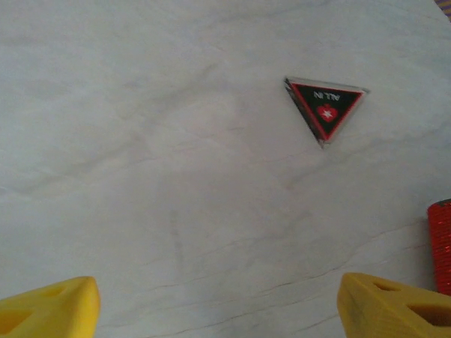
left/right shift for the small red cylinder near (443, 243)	right 5.1 inches
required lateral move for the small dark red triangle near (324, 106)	right
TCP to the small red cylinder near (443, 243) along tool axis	2.6 inches
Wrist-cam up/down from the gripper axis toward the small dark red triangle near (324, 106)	up
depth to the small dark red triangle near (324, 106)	9.0 inches
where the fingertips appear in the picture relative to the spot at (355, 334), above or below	above
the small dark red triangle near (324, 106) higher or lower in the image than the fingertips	higher
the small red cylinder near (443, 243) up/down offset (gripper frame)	down 1.3 inches
